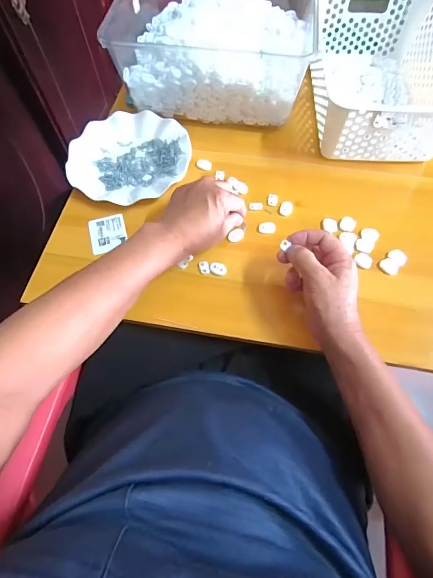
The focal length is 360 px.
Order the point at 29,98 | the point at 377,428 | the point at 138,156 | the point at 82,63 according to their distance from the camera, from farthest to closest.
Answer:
1. the point at 82,63
2. the point at 29,98
3. the point at 138,156
4. the point at 377,428

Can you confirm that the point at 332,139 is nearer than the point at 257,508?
No

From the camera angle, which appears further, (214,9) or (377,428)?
(214,9)

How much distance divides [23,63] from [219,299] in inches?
26.77

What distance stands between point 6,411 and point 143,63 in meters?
0.529

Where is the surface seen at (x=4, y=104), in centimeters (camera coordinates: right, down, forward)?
(-45.0, -39.2, 74.8)

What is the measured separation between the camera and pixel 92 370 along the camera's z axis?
46.0 centimetres

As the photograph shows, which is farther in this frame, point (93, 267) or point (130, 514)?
point (93, 267)

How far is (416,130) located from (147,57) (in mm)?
424

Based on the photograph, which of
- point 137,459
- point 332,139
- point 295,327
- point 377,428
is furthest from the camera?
point 332,139

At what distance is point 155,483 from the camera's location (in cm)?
28.2

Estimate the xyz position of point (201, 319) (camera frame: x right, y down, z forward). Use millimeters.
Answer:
(-19, 38, 468)

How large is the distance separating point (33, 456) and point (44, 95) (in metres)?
0.767

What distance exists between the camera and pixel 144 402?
0.385 m

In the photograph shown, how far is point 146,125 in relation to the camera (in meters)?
0.576

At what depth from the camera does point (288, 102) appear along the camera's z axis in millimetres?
524

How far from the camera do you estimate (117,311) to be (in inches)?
15.12

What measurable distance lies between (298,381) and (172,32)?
0.540 metres

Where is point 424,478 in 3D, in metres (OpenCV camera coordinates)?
(0.185, 0.167, 0.326)

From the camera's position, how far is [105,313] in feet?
1.218

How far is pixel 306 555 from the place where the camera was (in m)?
0.253

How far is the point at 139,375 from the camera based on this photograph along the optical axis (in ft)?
1.556

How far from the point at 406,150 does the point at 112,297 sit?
1.548ft
